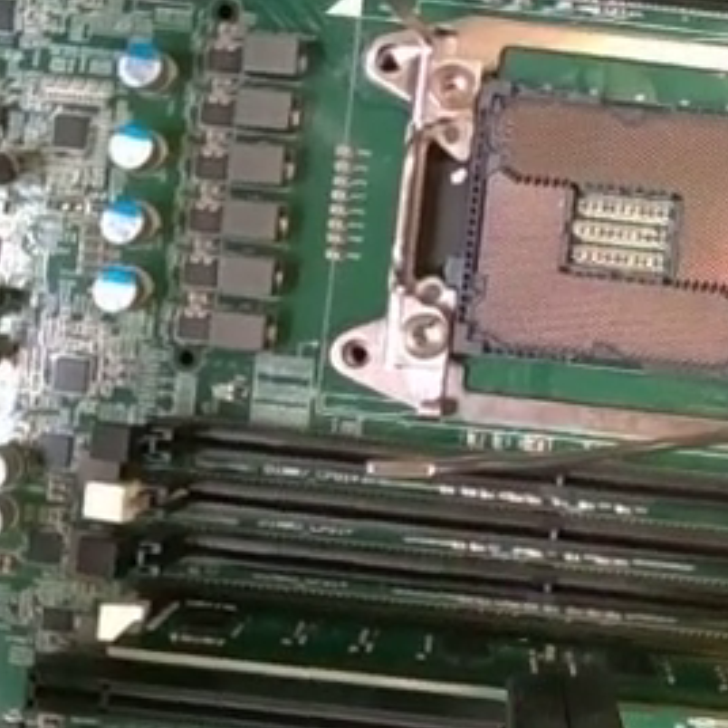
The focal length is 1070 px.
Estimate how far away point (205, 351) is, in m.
0.204
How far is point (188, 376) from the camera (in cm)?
20.4
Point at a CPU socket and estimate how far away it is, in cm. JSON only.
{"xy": [582, 229], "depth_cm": 20.4}
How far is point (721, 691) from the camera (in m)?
0.187
